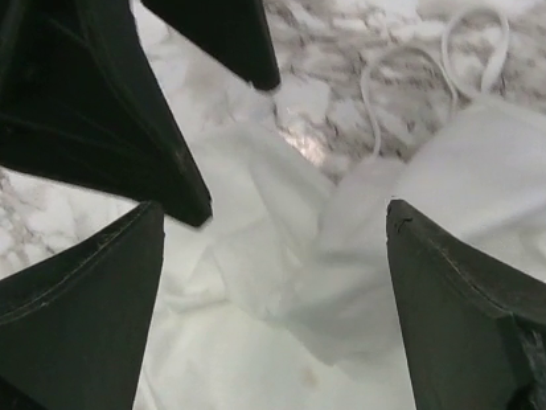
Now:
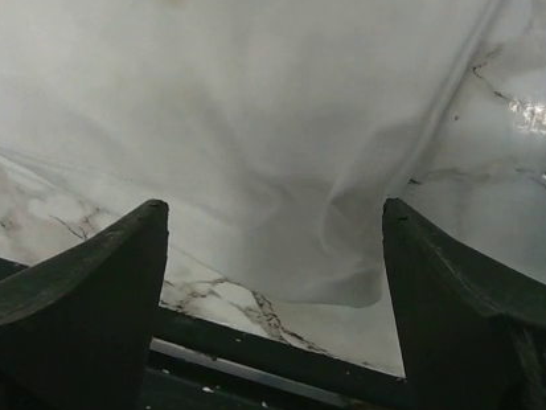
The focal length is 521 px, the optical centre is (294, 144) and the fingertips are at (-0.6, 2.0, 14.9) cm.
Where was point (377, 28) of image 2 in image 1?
out of view
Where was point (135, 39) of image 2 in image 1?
[276, 389]
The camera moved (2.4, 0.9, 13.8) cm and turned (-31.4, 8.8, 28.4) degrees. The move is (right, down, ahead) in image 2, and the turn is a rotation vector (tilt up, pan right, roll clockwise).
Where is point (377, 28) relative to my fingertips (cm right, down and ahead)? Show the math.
Same point in image 1: out of view, so can't triangulate
Estimated depth ≈ 15.3 cm
Right of the camera = (x - centre x) * depth / focal length = (377 - 294) * 15.3 / 521 = 2.4 cm
Down from the camera = (y - centre y) * depth / focal length = (28 - 144) * 15.3 / 521 = -3.4 cm
Offset = (right, down, depth) - fingertips = (2.4, -3.4, 15.3) - (-0.6, 2.0, 14.9) = (3.0, -5.4, 0.4) cm
Between the fingers? no
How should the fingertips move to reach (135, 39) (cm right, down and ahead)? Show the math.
Same point in image 1: (276, 389)
Lens distortion: small
Without the rotation = (276, 389) rotated by (31.4, -8.8, -28.4) degrees = (243, 98)
Shift in x = 243 - 135 = 108 px
Pixels from centre = 243 - 294 = -51 px
Depth = (focal length * move right - pixels from centre * move ahead) / shift = (521 * 2.4 - (-51) * 13.8) / 108 = (1250.4 - (-703.8)) / 108 = 1954.2 / 108 = 18.1 cm
Right of the camera = (x - centre x) * depth / focal length = (135 - 294) * 18.1 / 521 = -5.5 cm
Down from the camera = (y - centre y) * depth / focal length = (39 - 144) * 18.1 / 521 = -3.6 cm
Offset = (right, down, depth) - fingertips = (-5.5, -3.6, 18.1) - (-0.6, 2.0, 14.9) = (-4.9, -5.6, 3.2) cm
Between the fingers? no
